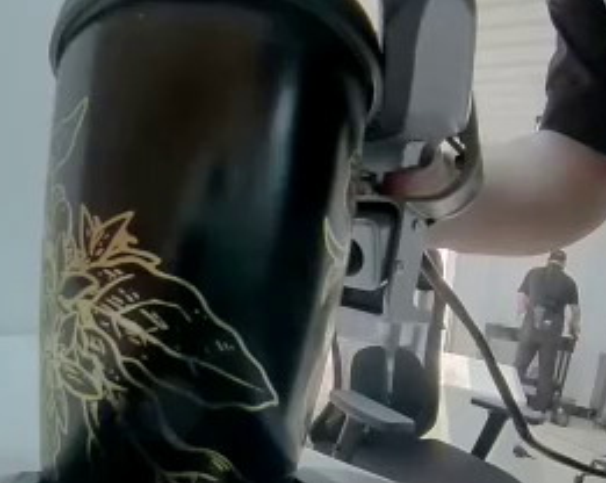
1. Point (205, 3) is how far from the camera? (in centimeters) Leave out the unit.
7.3
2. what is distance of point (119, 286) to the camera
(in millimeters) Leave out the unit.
65
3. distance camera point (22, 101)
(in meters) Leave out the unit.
0.407
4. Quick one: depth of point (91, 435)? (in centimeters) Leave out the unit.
6.1
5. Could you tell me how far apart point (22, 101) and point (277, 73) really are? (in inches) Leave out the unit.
21.7
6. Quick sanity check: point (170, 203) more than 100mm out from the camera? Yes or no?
No
